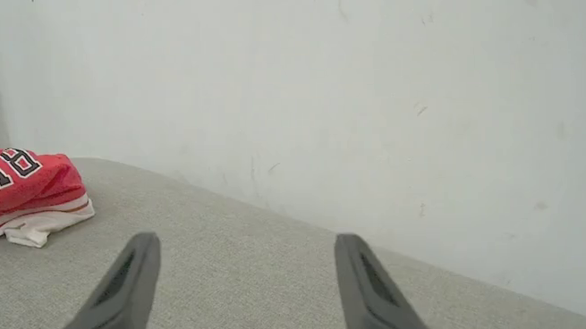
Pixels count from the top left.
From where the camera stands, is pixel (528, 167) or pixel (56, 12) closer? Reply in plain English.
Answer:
Checking pixel (528, 167) against pixel (56, 12), the one with less depth is pixel (528, 167).
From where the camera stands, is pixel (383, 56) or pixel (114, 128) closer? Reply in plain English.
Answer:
Checking pixel (383, 56) against pixel (114, 128), the one with less depth is pixel (383, 56).
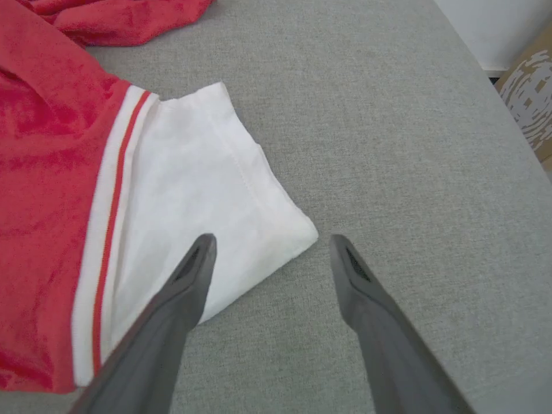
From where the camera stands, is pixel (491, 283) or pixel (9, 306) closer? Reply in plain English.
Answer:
Checking pixel (491, 283) against pixel (9, 306), the one with less depth is pixel (9, 306).
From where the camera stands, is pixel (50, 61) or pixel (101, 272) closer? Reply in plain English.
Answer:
Checking pixel (50, 61) against pixel (101, 272), the one with less depth is pixel (101, 272).
